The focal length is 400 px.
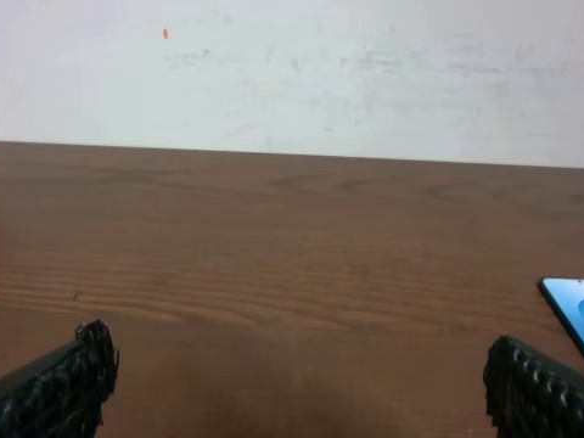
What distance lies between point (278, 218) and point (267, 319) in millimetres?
157

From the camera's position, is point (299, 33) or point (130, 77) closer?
point (299, 33)

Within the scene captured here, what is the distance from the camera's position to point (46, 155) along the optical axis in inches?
23.64

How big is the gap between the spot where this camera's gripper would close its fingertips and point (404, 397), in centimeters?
20.9

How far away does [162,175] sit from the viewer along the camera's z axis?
550 millimetres

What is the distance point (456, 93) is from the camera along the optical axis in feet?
1.831

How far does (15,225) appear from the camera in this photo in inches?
17.14

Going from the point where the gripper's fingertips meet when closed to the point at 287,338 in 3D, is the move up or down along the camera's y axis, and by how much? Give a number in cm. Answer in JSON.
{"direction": "down", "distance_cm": 6.0}

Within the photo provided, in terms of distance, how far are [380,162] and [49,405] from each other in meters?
0.575

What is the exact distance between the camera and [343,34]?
0.529 m

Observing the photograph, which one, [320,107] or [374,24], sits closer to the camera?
[374,24]

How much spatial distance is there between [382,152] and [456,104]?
0.412 ft

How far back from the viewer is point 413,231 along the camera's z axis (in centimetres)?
44.5

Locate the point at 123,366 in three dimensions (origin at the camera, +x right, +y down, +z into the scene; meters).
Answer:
(-0.121, 0.106, 0.285)

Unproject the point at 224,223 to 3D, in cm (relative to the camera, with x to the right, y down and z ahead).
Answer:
(-7.6, 0.5, 45.0)

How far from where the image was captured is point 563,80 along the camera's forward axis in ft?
1.775

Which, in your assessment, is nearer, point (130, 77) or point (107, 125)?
point (130, 77)

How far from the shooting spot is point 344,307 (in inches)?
13.41

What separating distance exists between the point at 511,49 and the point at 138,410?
0.597m

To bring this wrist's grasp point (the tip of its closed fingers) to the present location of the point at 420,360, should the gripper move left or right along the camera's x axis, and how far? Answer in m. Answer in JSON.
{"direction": "right", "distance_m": 0.096}

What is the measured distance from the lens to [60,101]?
23.77 inches

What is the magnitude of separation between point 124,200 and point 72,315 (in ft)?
0.634

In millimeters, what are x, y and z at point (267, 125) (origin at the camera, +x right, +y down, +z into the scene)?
(-37, -141, 601)

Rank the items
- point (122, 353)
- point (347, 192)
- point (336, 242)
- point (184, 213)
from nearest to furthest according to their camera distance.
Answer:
point (122, 353)
point (336, 242)
point (184, 213)
point (347, 192)

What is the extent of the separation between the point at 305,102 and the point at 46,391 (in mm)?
548

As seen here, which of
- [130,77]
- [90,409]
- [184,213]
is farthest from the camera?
[130,77]

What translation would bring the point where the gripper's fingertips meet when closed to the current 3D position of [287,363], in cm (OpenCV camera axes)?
(-0.4, 7.2, 19.6)
